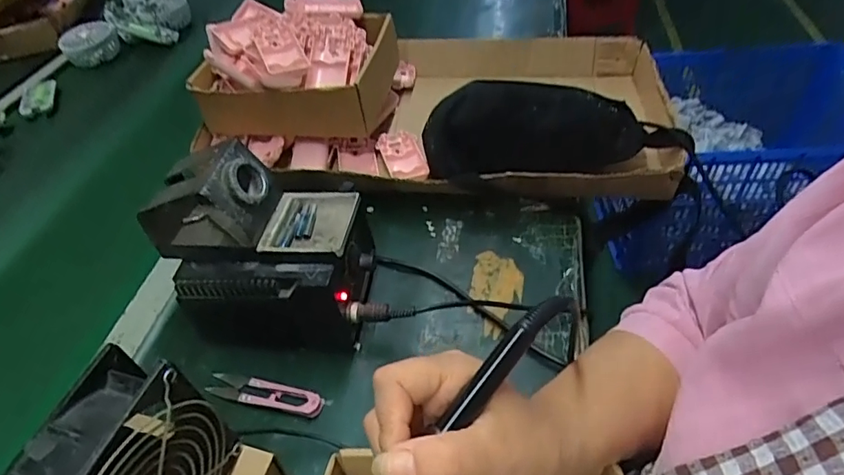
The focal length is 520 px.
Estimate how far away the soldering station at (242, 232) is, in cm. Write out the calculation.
Edge pixels: (143, 231), (371, 231)
True size: about 19.5 cm
Size in pixels = 371 - 143 = 228 px
Distance = focal length * true size / size in pixels = 520 * 19.5 / 228 = 44.5 cm
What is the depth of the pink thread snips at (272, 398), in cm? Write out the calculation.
Edge pixels: (207, 386), (321, 411)
True size: about 9.8 cm
Size in pixels = sqrt((321 - 207)^2 + (411 - 386)^2) = 117 px
Distance = focal length * true size / size in pixels = 520 * 9.8 / 117 = 43.6 cm
